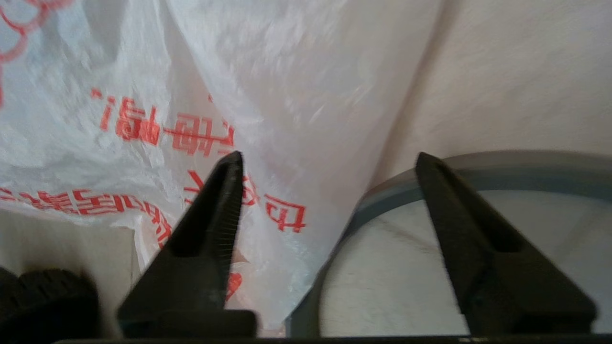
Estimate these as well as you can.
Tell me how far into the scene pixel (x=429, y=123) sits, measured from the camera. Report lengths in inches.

It's about 5.6 in away.

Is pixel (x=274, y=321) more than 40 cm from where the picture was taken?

no

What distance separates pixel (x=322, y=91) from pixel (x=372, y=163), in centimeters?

Roughly 4.5 cm in a straight line.

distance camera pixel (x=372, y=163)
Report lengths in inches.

Somewhere near 6.3 in.

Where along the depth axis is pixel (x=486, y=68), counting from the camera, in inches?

Depth: 4.9 in.

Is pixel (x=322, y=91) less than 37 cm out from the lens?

yes

